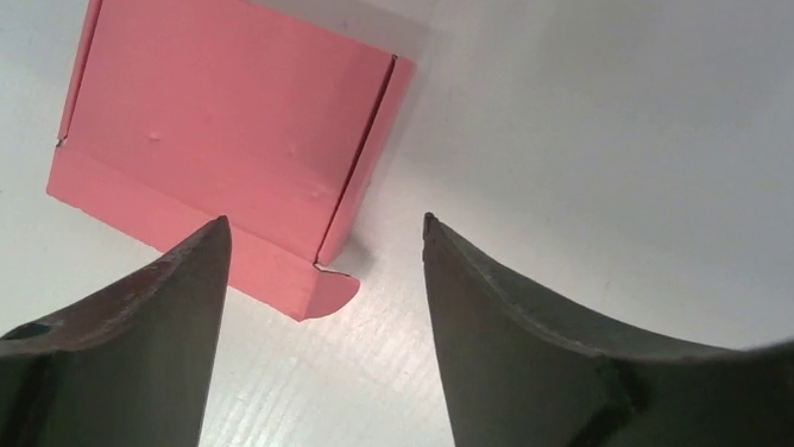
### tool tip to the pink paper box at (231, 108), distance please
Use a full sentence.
The Euclidean distance from the gripper fingertips to the pink paper box is 0.068 m.

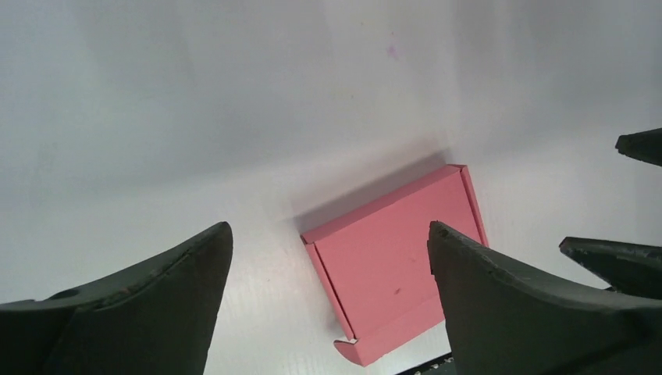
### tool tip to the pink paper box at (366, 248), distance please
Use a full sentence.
The Euclidean distance from the gripper fingertips to the pink paper box is 0.086 m.

